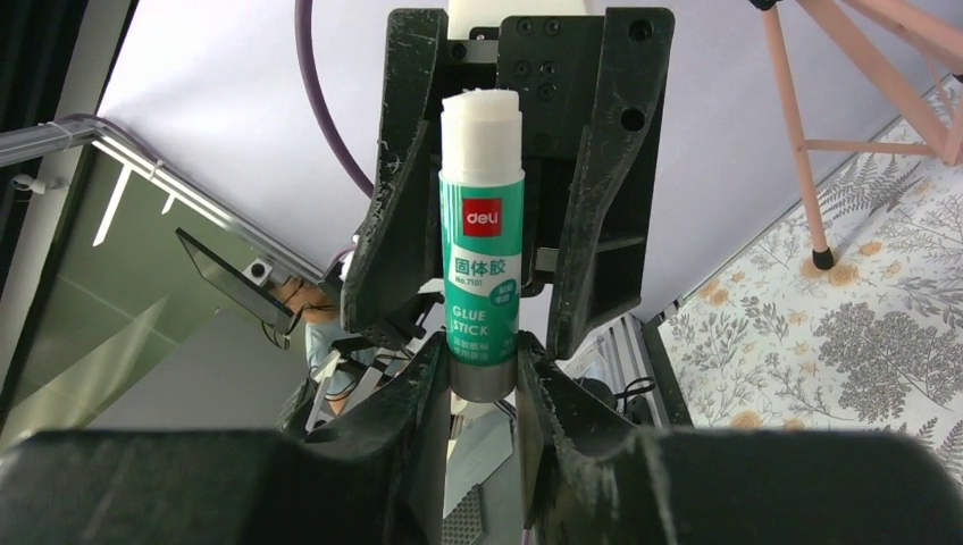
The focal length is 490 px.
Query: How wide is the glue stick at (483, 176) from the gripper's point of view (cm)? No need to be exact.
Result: 2 cm
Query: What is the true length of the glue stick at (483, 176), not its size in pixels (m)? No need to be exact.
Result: 0.08 m
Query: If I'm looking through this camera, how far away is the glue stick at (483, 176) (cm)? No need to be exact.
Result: 11 cm
